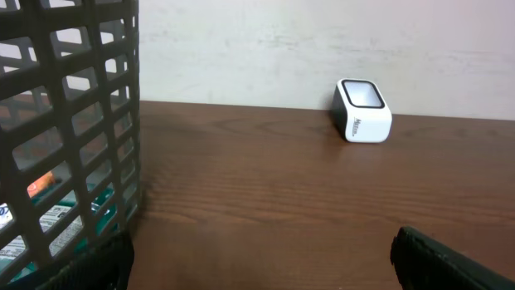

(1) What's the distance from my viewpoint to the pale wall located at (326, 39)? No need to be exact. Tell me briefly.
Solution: Somewhere near 55 centimetres.
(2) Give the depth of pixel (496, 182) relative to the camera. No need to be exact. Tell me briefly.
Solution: Roughly 43 centimetres from the viewpoint.
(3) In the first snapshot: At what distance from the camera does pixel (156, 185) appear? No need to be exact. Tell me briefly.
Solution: 36 centimetres, roughly.
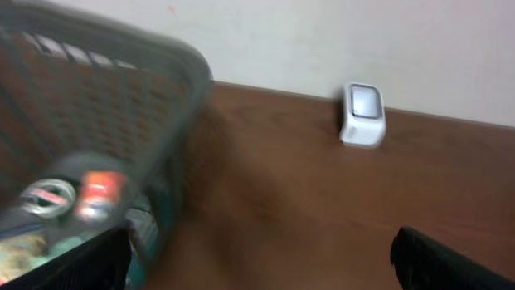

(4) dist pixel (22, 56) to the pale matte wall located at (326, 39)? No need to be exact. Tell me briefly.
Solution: I'd say 51 centimetres.
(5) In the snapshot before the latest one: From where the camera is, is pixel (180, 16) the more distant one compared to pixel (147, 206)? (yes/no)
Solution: yes
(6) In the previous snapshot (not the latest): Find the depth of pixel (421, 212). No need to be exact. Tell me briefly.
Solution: It's 36 centimetres away.
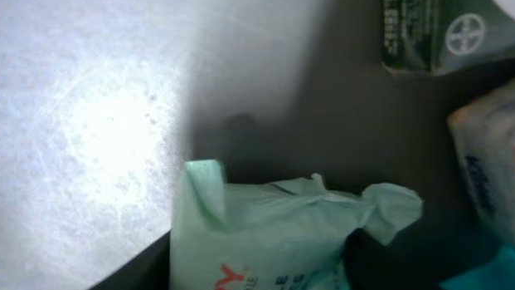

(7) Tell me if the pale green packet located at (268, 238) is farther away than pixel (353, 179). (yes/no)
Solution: no
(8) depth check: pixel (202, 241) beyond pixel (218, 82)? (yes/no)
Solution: no
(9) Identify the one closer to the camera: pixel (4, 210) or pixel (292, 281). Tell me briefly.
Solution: Pixel (292, 281) is closer to the camera.
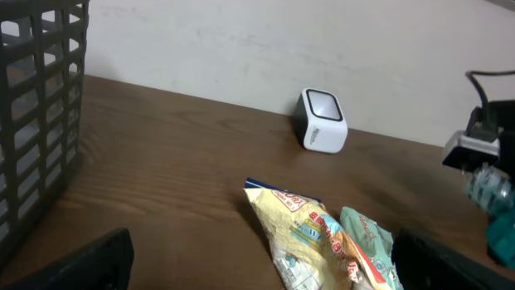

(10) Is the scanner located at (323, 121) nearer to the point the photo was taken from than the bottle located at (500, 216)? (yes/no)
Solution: no
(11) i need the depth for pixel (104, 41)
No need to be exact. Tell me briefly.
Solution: It's 53 centimetres away.
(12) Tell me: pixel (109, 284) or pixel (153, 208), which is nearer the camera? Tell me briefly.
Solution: Pixel (109, 284), I think.
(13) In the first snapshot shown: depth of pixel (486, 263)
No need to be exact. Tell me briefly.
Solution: The depth is 30 centimetres.
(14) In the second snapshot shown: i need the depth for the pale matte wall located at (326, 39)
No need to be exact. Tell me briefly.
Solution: 58 centimetres.
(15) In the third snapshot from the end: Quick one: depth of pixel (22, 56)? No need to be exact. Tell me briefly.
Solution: Somewhere near 33 centimetres.
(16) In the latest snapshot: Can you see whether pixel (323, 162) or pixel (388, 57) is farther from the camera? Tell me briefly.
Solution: Pixel (388, 57) is further away.
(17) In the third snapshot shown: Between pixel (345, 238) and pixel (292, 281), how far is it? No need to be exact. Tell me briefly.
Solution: Around 2 centimetres, point to point.
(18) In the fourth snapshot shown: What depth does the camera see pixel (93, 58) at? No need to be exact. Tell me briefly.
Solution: The camera is 54 centimetres from pixel (93, 58).
